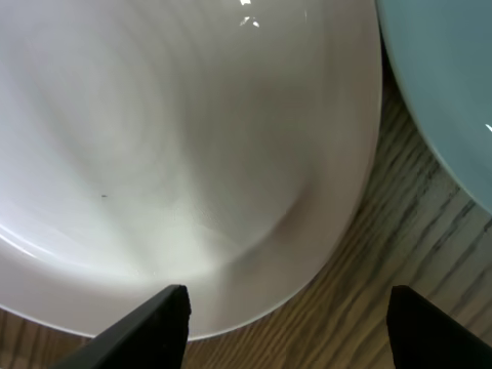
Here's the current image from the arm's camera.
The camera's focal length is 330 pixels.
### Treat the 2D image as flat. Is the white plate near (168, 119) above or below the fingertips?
Above

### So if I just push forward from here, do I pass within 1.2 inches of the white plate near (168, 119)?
No

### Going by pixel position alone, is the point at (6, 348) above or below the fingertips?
Below

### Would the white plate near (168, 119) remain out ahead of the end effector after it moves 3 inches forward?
No

